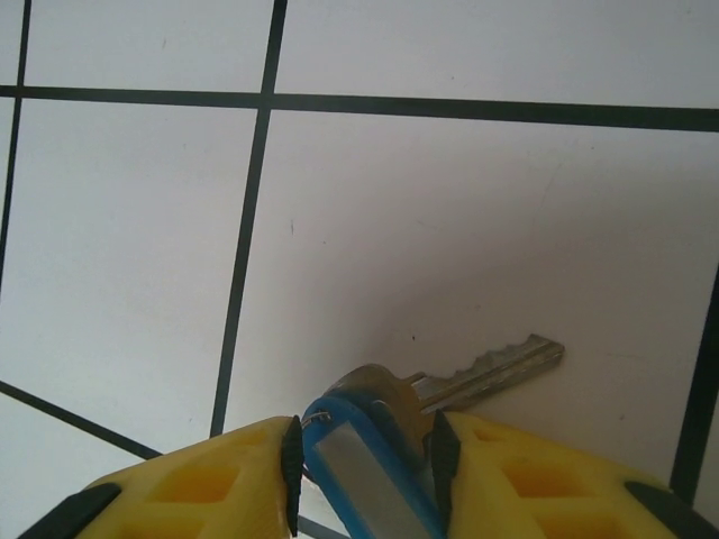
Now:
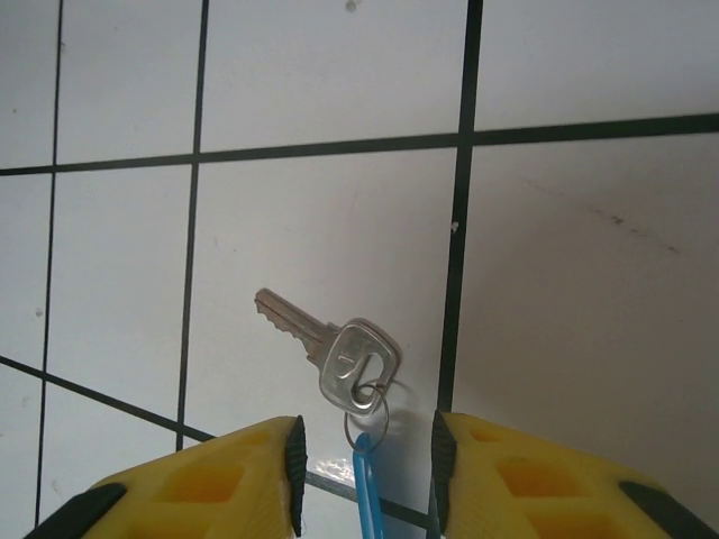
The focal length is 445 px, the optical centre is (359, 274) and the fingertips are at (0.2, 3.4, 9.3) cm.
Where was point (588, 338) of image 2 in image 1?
out of view
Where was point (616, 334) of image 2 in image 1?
out of view
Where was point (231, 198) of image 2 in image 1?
[325, 166]
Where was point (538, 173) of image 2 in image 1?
out of view
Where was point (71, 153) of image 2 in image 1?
[50, 72]
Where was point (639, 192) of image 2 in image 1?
out of view
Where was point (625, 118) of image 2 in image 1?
out of view
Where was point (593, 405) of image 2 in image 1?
out of view
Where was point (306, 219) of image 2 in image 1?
[458, 210]
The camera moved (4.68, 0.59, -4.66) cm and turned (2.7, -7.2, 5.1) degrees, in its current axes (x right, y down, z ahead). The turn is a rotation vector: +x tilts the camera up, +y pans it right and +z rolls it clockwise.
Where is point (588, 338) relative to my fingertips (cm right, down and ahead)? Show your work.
In image 1: out of view, so can't triangulate
Depth: about 9.8 cm
Right of the camera = (x - centre x) * depth / focal length = (588 - 359) * 9.8 / 445 = 5.0 cm
Down from the camera = (y - centre y) * depth / focal length = (338 - 274) * 9.8 / 445 = 1.4 cm
From the fingertips = (right, down, depth) - fingertips = (5.0, 1.4, 9.8) - (0.2, 3.4, 9.3) = (4.8, -2.0, 0.5) cm
Between the fingers? maybe
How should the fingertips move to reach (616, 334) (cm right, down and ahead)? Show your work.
In image 1: out of view, so can't triangulate
Depth: about 9.5 cm
Right of the camera = (x - centre x) * depth / focal length = (616 - 359) * 9.5 / 445 = 5.5 cm
Down from the camera = (y - centre y) * depth / focal length = (334 - 274) * 9.5 / 445 = 1.3 cm
From the fingertips = (right, down, depth) - fingertips = (5.5, 1.3, 9.5) - (0.2, 3.4, 9.3) = (5.3, -2.1, 0.2) cm
Between the fingers? no
